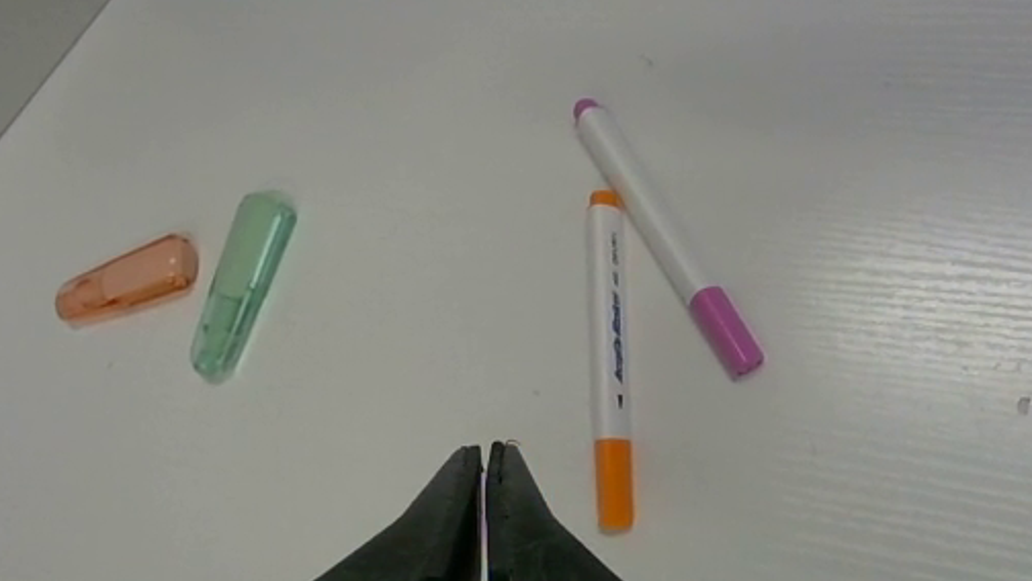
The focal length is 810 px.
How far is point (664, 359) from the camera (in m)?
0.282
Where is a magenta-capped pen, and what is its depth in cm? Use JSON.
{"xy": [648, 209], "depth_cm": 29.1}
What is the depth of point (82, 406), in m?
0.393
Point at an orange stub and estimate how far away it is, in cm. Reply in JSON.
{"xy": [613, 451], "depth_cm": 27.8}
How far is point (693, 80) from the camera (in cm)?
30.1
